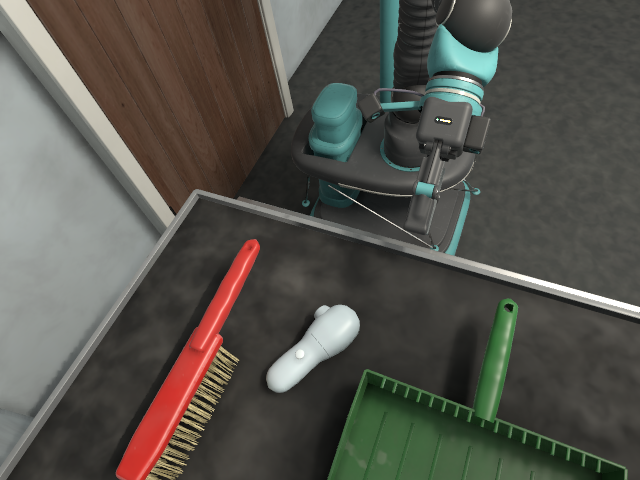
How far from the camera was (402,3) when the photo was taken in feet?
2.792

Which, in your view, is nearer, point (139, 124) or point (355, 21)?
point (139, 124)

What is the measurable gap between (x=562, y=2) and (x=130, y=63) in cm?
224.4

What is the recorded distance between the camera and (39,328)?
1192 mm

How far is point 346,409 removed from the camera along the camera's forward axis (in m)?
0.474

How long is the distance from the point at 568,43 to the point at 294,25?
1328mm

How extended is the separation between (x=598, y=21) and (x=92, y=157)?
7.830 feet

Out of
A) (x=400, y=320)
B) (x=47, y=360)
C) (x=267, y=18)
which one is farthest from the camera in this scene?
(x=267, y=18)

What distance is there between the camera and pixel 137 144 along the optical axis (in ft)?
3.954

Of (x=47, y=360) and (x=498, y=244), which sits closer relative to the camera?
(x=47, y=360)

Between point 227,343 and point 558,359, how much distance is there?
0.387m

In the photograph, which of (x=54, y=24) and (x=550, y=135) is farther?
(x=550, y=135)

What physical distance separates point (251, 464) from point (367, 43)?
87.67 inches

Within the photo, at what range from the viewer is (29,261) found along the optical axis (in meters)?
1.109

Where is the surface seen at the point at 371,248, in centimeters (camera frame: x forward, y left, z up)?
(58.2, -7.0, -1.2)

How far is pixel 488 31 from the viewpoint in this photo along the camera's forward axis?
1.476 feet

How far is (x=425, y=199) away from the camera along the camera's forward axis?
45.9 cm

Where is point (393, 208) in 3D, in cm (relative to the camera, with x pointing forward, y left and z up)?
(143.4, -24.8, 10.6)

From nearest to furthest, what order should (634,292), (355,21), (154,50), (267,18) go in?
(154,50) < (634,292) < (267,18) < (355,21)

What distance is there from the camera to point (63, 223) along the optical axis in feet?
3.847

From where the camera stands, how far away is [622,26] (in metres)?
2.077

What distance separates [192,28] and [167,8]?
0.379 feet

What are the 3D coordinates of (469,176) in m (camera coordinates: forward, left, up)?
(1.695, -0.596, 0.253)
